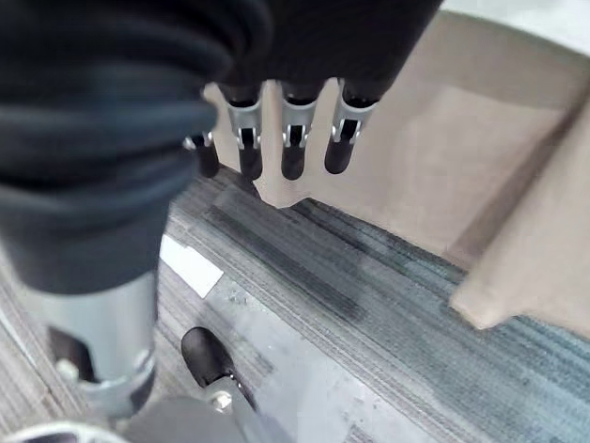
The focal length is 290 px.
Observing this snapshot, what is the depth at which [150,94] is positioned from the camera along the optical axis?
0.167 ft

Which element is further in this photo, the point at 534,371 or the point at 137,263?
the point at 534,371

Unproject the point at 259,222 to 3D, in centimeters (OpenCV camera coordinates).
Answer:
(-7.8, 0.3, 64.9)

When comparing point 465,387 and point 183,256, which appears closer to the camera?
point 465,387

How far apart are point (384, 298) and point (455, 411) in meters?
0.209

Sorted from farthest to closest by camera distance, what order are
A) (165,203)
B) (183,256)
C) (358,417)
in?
(183,256)
(358,417)
(165,203)

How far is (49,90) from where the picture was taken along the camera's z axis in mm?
44

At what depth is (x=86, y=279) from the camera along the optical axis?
61mm

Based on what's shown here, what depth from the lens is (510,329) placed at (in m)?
0.522

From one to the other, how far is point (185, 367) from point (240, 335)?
4.59 inches

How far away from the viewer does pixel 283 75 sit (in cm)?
7.6

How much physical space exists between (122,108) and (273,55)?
0.036 metres

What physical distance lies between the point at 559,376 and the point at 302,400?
1.420 feet

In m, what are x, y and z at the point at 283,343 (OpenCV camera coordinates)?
(-0.022, 0.231, 0.542)

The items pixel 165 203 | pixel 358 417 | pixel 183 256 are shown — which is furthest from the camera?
pixel 183 256

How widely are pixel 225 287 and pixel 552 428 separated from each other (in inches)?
23.88

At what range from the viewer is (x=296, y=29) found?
0.211 ft

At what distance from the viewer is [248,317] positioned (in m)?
0.566

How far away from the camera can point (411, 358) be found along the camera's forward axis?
1.690 feet

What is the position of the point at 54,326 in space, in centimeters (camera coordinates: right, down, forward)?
(-5.7, 2.5, 6.8)

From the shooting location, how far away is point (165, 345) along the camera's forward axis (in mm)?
558

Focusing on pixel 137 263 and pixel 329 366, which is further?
pixel 329 366

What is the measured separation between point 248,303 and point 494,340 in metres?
0.452
